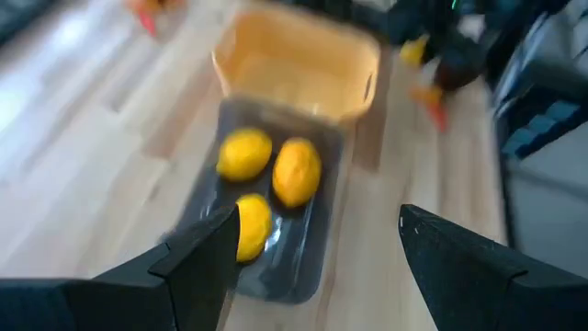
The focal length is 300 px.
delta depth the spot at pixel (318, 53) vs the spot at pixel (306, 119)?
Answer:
11 cm
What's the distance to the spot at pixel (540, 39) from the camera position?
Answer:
48 cm
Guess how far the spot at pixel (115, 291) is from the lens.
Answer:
4 cm
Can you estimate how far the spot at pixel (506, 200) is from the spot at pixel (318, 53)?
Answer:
35 cm
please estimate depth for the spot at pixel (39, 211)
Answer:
31 cm
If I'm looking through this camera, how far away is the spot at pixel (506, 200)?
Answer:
42 cm
